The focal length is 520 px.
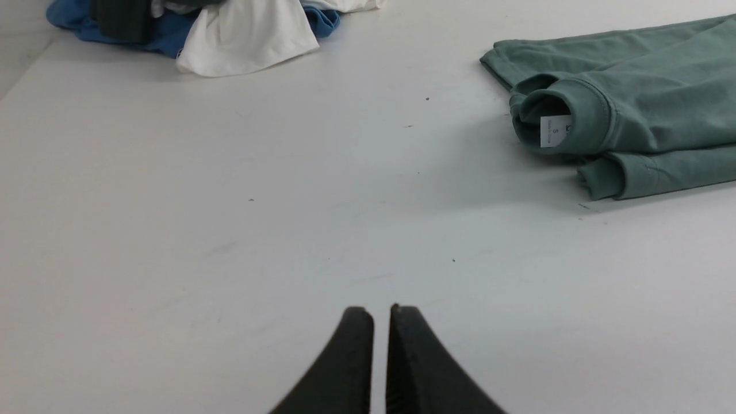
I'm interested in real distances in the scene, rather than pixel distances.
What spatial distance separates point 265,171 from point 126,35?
0.30m

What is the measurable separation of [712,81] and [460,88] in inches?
7.48

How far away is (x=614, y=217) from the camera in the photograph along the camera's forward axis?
32.7 cm

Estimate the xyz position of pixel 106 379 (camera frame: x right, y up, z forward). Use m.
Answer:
(-0.132, -0.083, 0.260)

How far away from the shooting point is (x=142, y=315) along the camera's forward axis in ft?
0.95

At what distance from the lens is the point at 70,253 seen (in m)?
0.33

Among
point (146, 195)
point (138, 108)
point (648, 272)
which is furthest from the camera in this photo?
point (138, 108)

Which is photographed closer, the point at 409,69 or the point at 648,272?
the point at 648,272

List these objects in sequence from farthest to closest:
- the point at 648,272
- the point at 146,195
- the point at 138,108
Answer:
the point at 138,108
the point at 146,195
the point at 648,272

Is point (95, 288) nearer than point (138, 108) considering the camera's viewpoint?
Yes

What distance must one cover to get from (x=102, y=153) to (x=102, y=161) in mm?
14

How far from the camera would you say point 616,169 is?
0.33 meters

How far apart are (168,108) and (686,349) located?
43.3 cm

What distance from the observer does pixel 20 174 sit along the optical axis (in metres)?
0.40

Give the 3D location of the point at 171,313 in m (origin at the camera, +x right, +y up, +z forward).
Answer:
(-0.110, -0.055, 0.289)

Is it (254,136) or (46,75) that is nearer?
(254,136)

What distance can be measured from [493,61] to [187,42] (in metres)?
0.30

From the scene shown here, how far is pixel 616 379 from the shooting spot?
24.4 centimetres

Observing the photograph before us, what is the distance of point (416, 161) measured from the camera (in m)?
0.39

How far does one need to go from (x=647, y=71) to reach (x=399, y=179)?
8.15 inches

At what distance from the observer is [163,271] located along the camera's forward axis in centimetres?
31.4

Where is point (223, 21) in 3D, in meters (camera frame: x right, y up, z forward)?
(-0.152, 0.199, 0.540)

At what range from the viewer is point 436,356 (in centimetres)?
9.1
